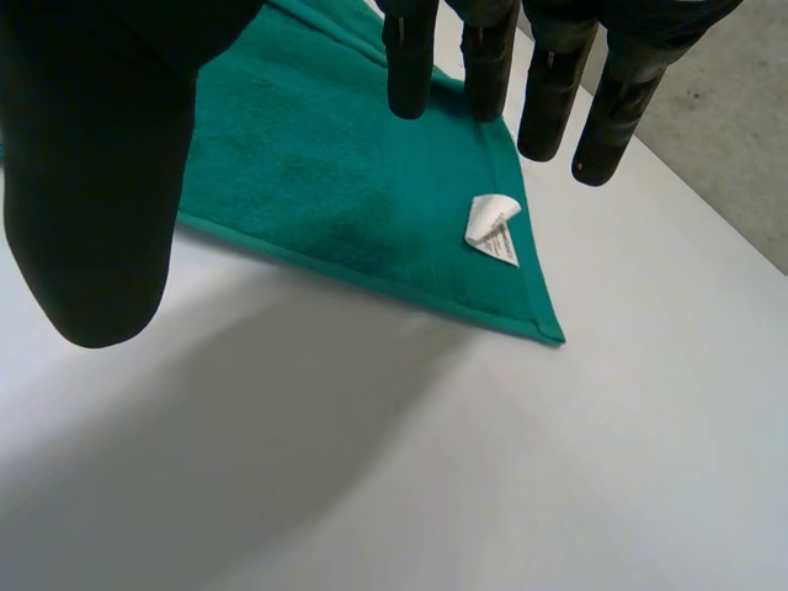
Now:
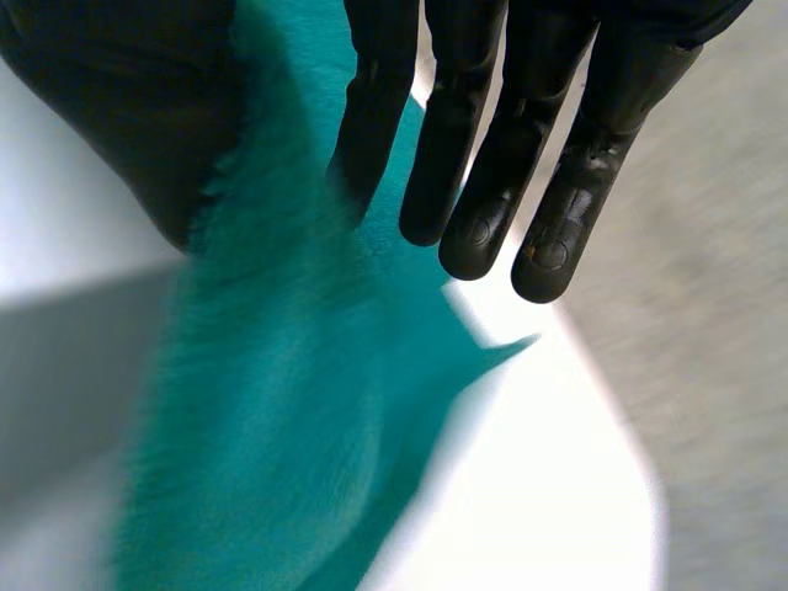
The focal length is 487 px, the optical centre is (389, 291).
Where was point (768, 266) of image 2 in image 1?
out of view
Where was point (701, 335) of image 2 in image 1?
out of view
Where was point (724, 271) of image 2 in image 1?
out of view
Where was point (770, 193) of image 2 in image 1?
out of view
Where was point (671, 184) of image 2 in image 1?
out of view
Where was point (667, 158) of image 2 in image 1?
out of view
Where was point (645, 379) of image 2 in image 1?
out of view
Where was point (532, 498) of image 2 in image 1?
out of view
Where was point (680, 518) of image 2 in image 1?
out of view
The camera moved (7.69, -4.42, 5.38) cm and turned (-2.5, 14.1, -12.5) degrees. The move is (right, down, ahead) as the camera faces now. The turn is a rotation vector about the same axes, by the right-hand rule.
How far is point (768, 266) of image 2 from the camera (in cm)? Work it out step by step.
Match in image 1: out of view, so can't triangulate
Depth by eye: about 50.8 cm
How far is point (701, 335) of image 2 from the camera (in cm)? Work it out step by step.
Match in image 1: out of view, so can't triangulate
Depth by eye: about 55.6 cm
